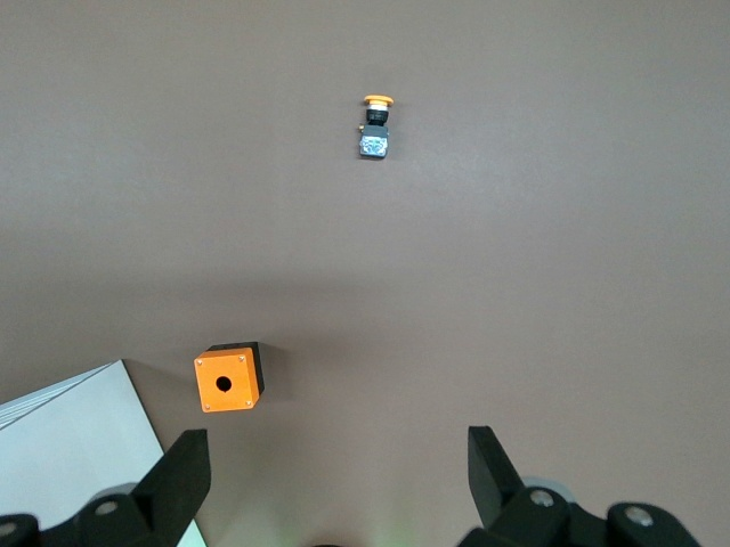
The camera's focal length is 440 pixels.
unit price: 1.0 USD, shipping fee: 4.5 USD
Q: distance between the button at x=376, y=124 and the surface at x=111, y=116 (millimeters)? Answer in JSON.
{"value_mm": 374}

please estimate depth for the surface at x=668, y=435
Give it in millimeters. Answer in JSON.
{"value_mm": 656}

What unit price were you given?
The unit price is 1.0 USD.

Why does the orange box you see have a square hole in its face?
The hole in the orange box's face is actually round, not square.

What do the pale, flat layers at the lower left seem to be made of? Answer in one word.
Paper

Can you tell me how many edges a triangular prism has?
A triangular prism has nine edges.

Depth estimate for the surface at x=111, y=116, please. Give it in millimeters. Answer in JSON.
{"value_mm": 614}

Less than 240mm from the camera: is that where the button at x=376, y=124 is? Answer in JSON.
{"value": false}

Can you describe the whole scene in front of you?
I'm looking at a plain grey-brown surface with my two black gripper fingers at the bottom of the view. A small part with a yellow-orange round top and a dark body lies towards the top, and an orange box with a black base and a hole in its face sits lower down on the left. The corner of some pale sheets or a pad shows at the lower left.

